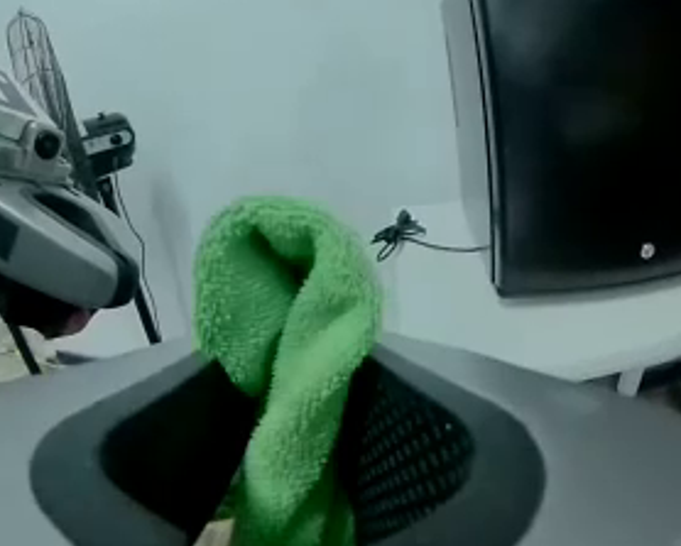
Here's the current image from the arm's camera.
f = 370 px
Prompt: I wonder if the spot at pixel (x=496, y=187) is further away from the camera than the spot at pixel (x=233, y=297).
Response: Yes.

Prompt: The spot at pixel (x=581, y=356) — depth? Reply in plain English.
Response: 43.3 cm or so.

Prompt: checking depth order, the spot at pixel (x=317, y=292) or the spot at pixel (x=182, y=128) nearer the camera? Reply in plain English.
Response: The spot at pixel (x=317, y=292) is in front.

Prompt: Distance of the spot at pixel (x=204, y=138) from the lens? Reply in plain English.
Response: Estimated at 103.4 cm.

